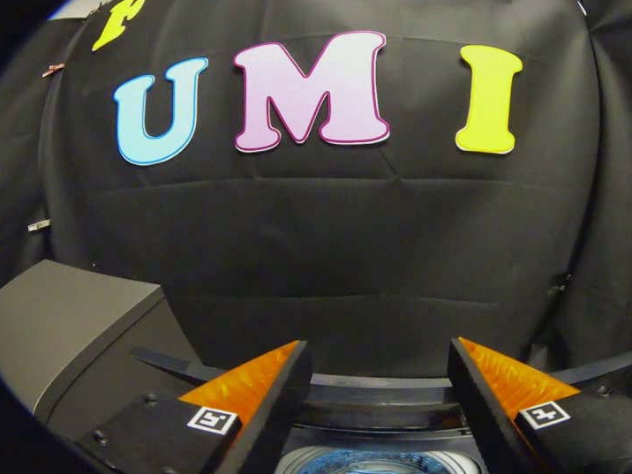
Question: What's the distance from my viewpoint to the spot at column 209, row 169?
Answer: Roughly 68.3 centimetres

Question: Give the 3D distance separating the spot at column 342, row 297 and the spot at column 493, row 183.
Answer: Roughly 50.8 centimetres

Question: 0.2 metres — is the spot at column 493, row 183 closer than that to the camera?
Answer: Nope

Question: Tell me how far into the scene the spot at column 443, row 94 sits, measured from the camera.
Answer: Roughly 51.9 centimetres

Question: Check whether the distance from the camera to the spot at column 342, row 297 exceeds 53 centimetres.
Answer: Yep

